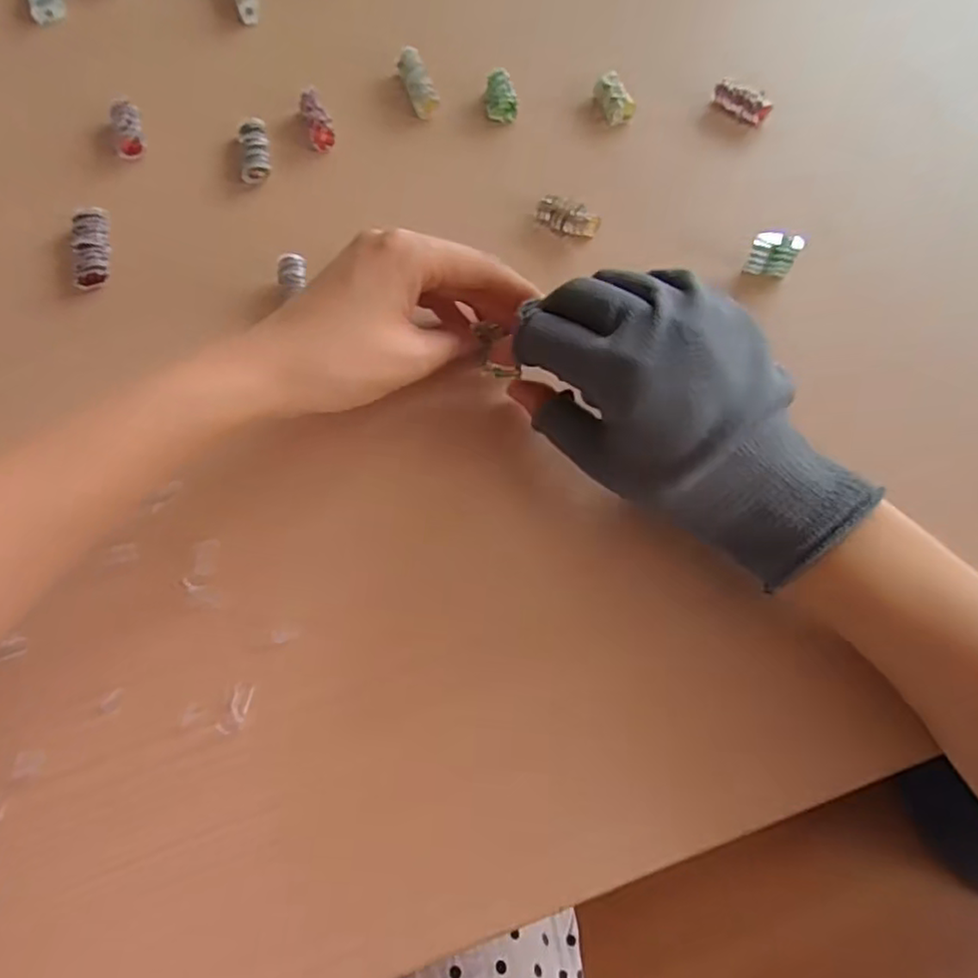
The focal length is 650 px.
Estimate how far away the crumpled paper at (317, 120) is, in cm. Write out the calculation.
Edges: (305, 90), (328, 151)
Actual size ≈ 4.0 cm
Size in pixels = √((328 − 305)² + (151 − 90)²) = 65 px
Depth = focal length × actual size ÷ size in pixels = 650 × 4.0 ÷ 65 = 40.0 cm
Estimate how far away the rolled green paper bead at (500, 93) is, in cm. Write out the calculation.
Edges: (500, 68), (500, 124)
Actual size ≈ 3.4 cm
Size in pixels = 124 − 68 = 56 px
Depth = focal length × actual size ÷ size in pixels = 650 × 3.4 ÷ 56 = 39.5 cm
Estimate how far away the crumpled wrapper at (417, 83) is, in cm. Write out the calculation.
Edges: (401, 49), (430, 115)
Actual size ≈ 4.5 cm
Size in pixels = √((430 − 401)² + (115 − 49)²) = 72 px
Depth = focal length × actual size ÷ size in pixels = 650 × 4.5 ÷ 72 = 40.6 cm
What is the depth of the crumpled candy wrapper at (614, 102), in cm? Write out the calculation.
Edges: (599, 77), (627, 122)
Actual size ≈ 3.2 cm
Size in pixels = √((627 − 599)² + (122 − 77)²) = 53 px
Depth = focal length × actual size ÷ size in pixels = 650 × 3.2 ÷ 53 = 39.2 cm
